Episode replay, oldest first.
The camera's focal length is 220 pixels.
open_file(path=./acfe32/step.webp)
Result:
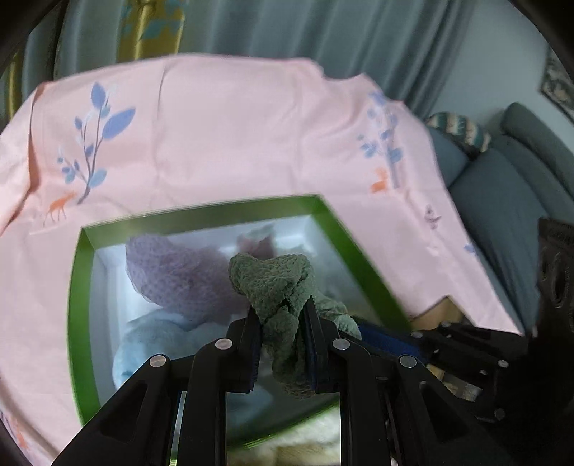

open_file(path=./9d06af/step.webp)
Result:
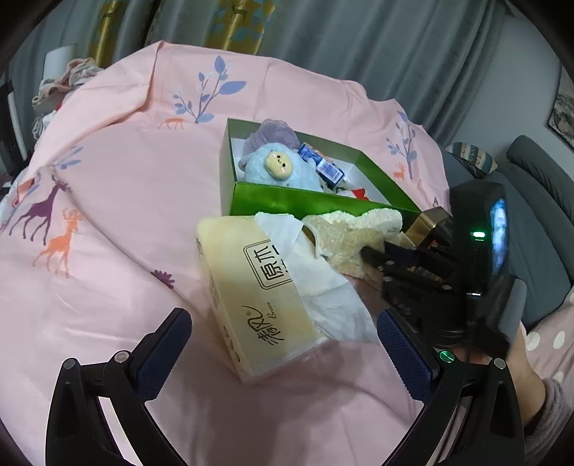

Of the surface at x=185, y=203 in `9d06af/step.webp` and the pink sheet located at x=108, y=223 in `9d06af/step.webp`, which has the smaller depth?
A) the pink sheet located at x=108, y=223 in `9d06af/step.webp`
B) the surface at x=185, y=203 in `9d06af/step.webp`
A

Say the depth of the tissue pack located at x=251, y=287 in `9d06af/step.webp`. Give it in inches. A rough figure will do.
5in

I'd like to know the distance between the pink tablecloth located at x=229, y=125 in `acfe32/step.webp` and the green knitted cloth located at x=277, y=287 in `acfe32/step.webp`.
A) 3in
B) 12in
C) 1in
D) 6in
B

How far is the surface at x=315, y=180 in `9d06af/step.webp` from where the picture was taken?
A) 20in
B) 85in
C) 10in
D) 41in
C

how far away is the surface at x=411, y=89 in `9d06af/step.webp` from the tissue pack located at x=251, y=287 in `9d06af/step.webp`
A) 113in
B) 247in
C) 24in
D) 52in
D

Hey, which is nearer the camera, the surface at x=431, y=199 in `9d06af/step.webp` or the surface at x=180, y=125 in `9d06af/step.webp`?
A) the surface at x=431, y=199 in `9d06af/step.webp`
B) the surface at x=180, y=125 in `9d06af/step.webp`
B

